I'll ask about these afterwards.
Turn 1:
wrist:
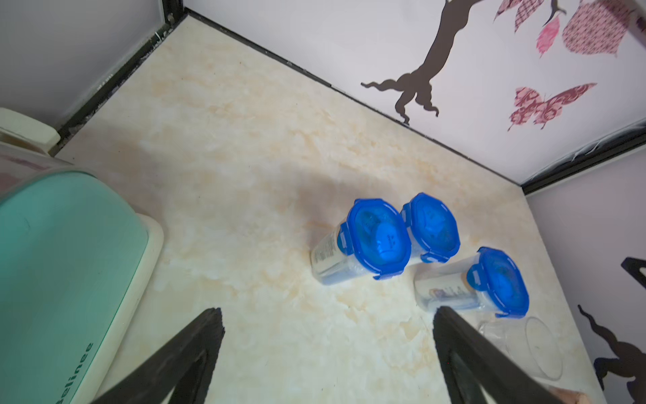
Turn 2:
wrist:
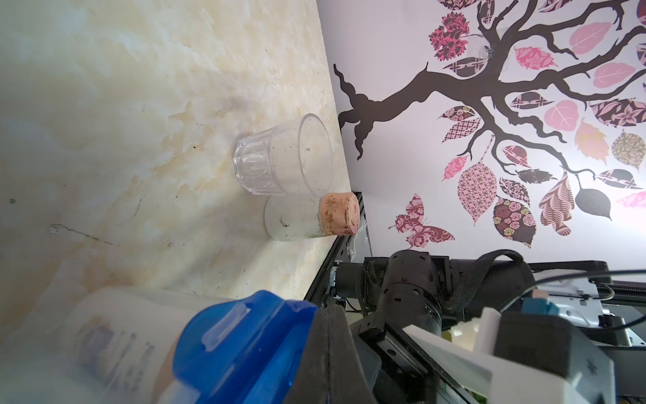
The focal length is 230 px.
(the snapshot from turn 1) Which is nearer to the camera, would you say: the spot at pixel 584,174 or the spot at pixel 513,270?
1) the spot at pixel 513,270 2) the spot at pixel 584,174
1)
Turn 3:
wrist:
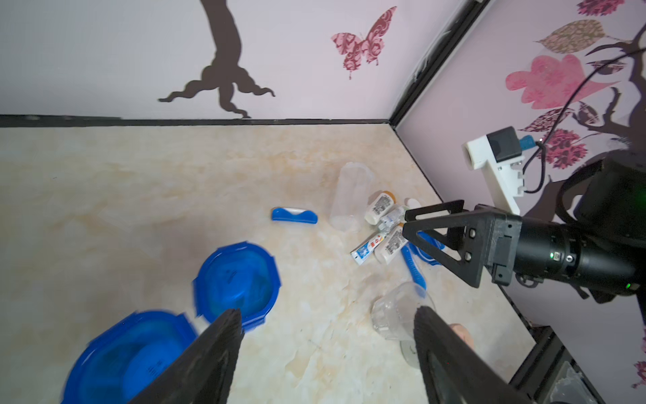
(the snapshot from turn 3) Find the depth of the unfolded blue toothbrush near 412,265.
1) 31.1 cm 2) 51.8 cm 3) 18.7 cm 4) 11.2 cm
2)
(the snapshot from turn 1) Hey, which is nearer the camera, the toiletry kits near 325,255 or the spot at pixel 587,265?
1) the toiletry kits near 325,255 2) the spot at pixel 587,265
1)
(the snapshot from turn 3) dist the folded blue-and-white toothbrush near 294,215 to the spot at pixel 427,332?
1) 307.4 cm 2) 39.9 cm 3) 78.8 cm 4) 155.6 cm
2)
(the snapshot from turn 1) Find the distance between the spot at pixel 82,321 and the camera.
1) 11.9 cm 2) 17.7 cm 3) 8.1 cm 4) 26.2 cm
2)
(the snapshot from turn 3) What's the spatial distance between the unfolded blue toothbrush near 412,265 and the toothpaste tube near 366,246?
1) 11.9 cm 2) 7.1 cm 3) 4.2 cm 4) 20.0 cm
1)
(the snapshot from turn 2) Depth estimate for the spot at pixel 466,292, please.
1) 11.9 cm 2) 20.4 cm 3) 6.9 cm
2)
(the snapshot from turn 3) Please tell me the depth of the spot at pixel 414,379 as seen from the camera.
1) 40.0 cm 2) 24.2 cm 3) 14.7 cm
1)
